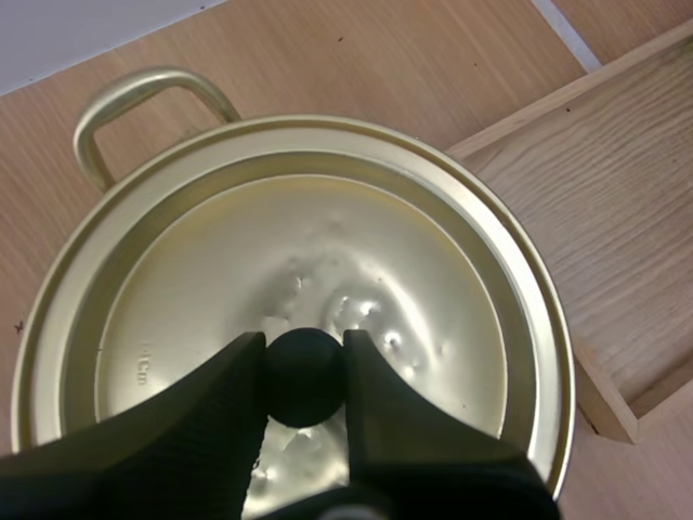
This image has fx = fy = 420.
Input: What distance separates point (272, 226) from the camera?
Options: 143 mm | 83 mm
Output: 143 mm
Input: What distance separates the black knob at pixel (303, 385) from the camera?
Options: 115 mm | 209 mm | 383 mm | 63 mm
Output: 115 mm
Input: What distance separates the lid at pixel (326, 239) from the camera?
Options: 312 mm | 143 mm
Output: 143 mm
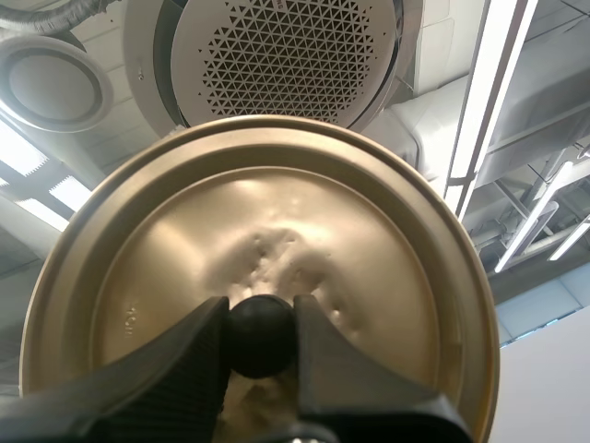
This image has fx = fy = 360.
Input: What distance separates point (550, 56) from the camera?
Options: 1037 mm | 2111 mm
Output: 2111 mm
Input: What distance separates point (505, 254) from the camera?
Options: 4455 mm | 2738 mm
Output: 4455 mm
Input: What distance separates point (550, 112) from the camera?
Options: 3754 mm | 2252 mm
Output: 2252 mm
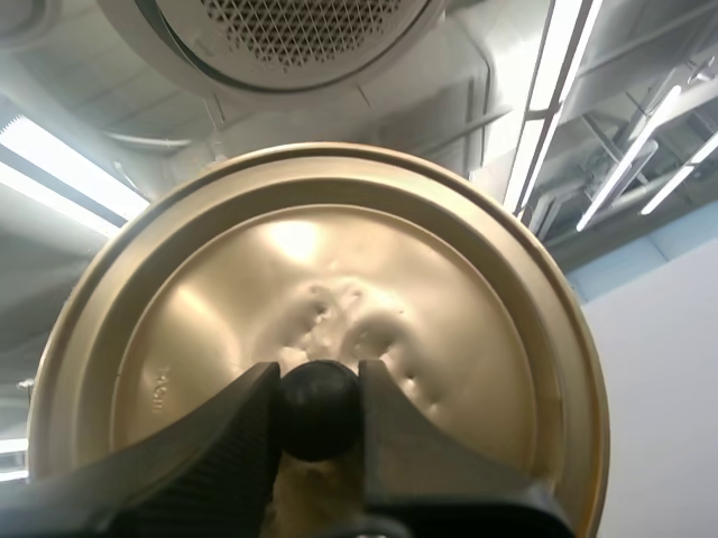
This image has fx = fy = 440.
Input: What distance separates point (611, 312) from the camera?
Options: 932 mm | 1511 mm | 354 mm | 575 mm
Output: 575 mm
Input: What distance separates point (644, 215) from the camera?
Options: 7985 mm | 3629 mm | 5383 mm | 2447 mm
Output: 5383 mm
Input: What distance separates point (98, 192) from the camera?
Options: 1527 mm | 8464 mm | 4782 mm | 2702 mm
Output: 1527 mm
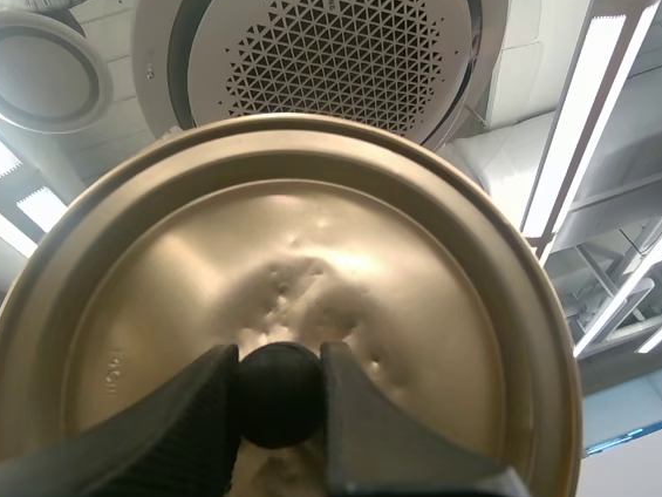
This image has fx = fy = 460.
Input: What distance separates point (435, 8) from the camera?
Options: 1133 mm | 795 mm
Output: 1133 mm
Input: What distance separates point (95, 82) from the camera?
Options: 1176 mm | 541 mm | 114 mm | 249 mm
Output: 1176 mm
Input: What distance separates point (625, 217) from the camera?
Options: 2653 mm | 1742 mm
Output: 2653 mm
